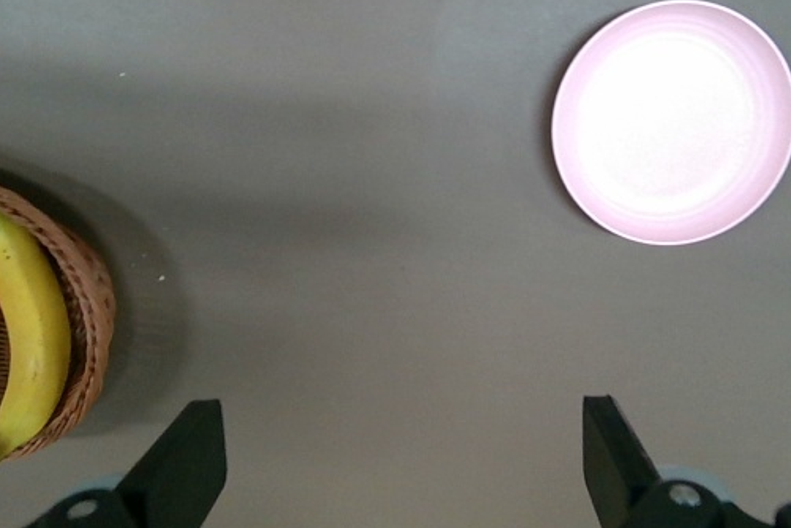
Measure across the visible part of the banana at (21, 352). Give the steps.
Real size ~ 17.2 cm
Opposite edges: (19, 445), (24, 227)
Apparent size = sqrt((24 - 19)**2 + (445 - 227)**2) = 218 px
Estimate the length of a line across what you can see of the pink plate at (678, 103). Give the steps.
Real size ~ 19.8 cm
Opposite edges: (675, 0), (675, 244)
Apparent size = 244 - 0 = 244 px
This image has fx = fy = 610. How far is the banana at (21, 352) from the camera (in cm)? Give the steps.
Depth = focal length * real size / apparent size = 610 * 17.2 / 218 = 48.1 cm
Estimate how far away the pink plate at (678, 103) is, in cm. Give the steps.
Depth = focal length * real size / apparent size = 610 * 19.8 / 244 = 49.5 cm
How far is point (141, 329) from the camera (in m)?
0.554
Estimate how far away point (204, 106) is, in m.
0.514
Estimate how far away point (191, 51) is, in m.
0.506
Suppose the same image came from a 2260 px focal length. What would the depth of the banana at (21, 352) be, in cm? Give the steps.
Depth = focal length * real size / apparent size = 2260 * 17.2 / 218 = 178.3 cm
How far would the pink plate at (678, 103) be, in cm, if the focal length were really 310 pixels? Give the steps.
Depth = focal length * real size / apparent size = 310 * 19.8 / 244 = 25.2 cm
